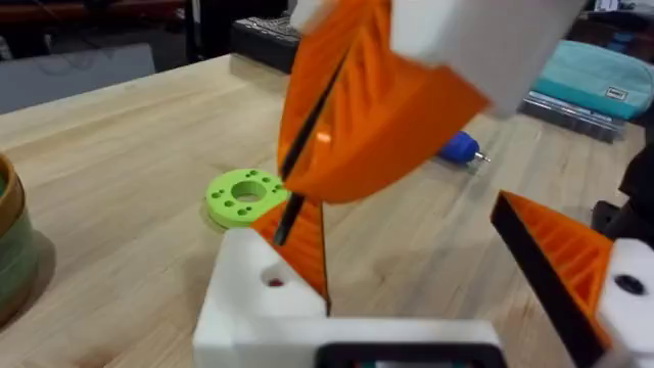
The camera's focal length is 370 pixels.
Kindly provide the distance between the point at (462, 152) and the holder located at (246, 202).
Answer:
Measured point to point, the point at (462, 152) and the holder located at (246, 202) are 12.1 in apart.
Can you tell if the holder located at (246, 202) is more than 10 in away from the camera? Reply YES or NO.
Answer:
YES
I'm wondering how far the point at (234, 353) is from the point at (104, 123).
Answer:
The direct distance between the point at (104, 123) and the point at (234, 353) works out to 20.2 in.
Less than 8 in between the lens and the point at (403, 231)? Reply YES or NO.
Answer:
NO
